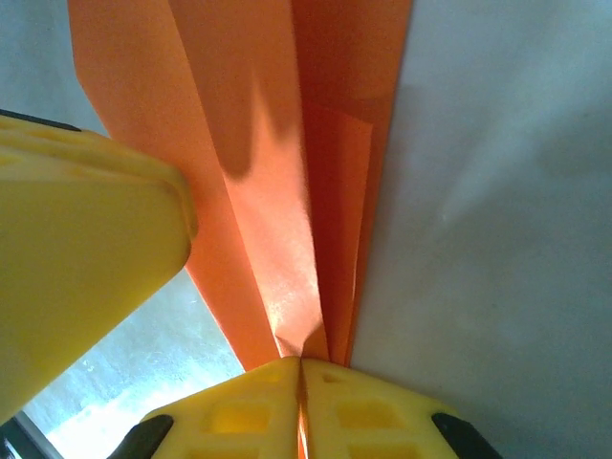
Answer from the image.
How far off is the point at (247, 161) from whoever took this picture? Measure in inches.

3.3 in

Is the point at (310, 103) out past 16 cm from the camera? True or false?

false

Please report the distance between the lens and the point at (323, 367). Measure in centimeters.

8.2 cm

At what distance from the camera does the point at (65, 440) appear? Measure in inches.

9.2 in

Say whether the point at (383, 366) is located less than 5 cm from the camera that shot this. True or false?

false

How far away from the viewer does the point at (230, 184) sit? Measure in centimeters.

8.9 cm

